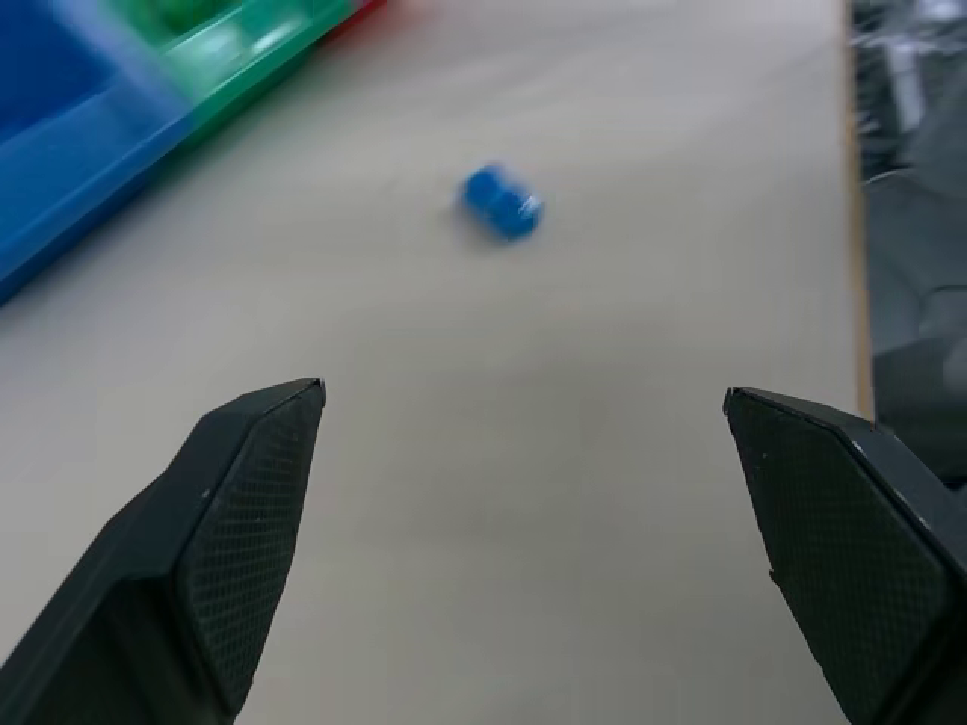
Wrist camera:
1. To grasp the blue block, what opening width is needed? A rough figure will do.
About 0.02 metres
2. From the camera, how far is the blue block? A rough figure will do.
About 0.21 metres
